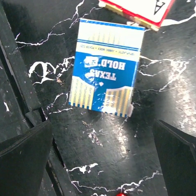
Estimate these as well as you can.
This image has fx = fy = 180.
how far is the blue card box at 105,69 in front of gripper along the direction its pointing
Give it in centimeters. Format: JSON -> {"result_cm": 5.8}
